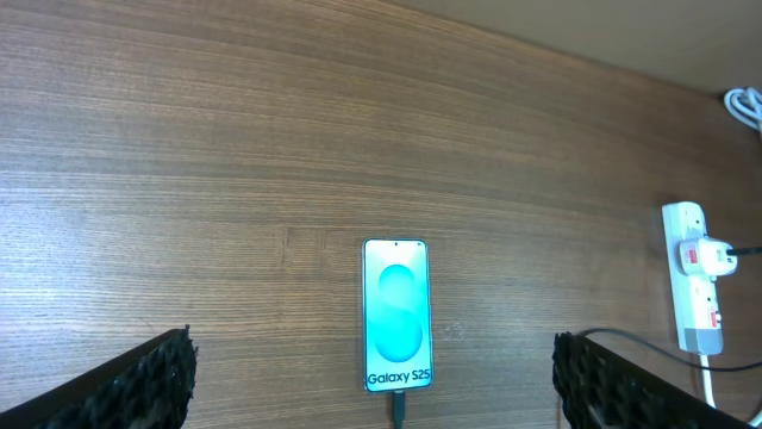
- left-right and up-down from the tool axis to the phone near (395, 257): 0.01 meters to the right and 0.14 meters down
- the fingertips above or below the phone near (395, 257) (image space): below
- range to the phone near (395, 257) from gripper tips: 0.30 meters
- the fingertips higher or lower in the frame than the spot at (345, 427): higher
